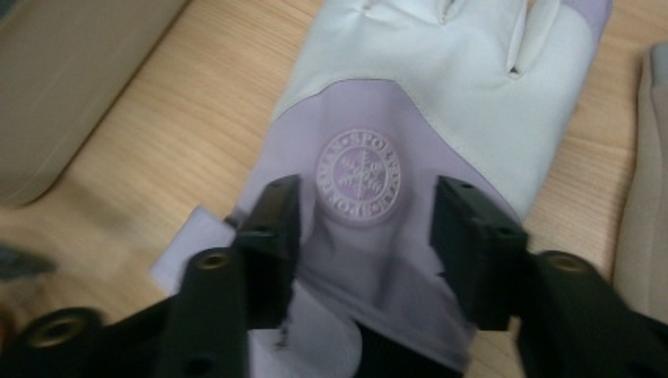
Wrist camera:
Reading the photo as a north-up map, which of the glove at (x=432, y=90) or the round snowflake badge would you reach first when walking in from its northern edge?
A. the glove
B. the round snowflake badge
A
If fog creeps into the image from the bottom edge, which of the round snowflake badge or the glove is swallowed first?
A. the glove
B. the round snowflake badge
B
